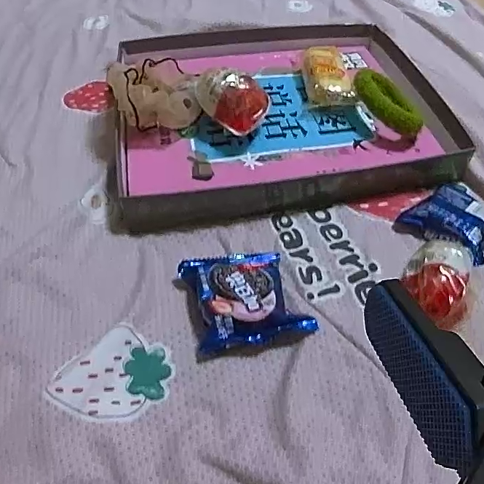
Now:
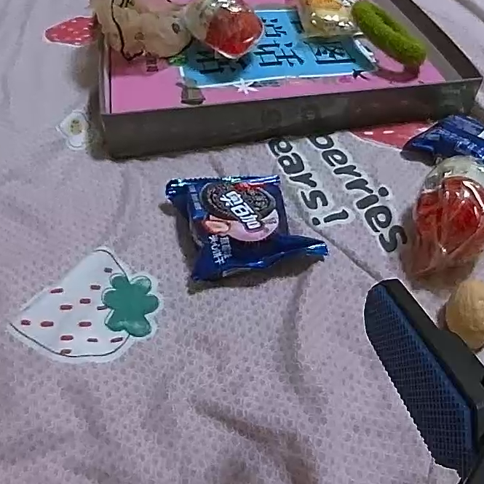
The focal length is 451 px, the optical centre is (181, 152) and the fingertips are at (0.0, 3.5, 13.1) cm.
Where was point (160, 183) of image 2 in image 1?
[173, 260]
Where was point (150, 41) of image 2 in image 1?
[163, 117]
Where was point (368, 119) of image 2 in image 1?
[364, 192]
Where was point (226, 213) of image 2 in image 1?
[230, 293]
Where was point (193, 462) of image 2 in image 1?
out of view
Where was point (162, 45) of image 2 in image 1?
[174, 120]
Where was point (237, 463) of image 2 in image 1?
out of view
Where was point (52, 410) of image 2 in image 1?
[82, 460]
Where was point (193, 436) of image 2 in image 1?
[198, 482]
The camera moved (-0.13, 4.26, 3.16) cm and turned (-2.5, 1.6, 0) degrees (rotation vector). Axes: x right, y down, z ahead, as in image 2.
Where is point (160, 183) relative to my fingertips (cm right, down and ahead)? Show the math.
Same point in image 1: (173, 260)
Lens distortion: small
Without the rotation = (173, 260) rotated by (2.5, -1.6, 0) degrees = (161, 239)
Parallax in y = 239 - 183 = 56 px
Pixels from centre = 239 - 152 = 87 px
Depth = (focal length × move down - pixels from centre × move ahead) / parallax = (451 × 4.26 - 87 × 3.16) / 56 = (1921.26 - 274.92) / 56 = 1646.34 / 56 = 29.4 cm
Right of the camera = (x - centre x) × depth / focal length = (160 - 181) × 29.4 / 451 = -1.4 cm
Down from the camera = (y - centre y) × depth / focal length = (183 - 152) × 29.4 / 451 = 2.0 cm
From the fingertips = (right, down, depth) - fingertips = (-1.4, 2.0, 29.4) - (0.0, 3.5, 13.1) = (-1.4, -1.5, 16.3) cm
Between the fingers? no
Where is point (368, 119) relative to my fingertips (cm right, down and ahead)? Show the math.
Same point in image 1: (364, 192)
Lens distortion: too large to triangulate
Depth ≈ 31.6 cm
Right of the camera ≈ 14.0 cm
Down from the camera ≈ -2.4 cm
From the fingertips = (right, down, depth) - fingertips = (14.0, -2.4, 31.6) - (0.0, 3.5, 13.1) = (14.0, -5.9, 18.5) cm
Between the fingers? no
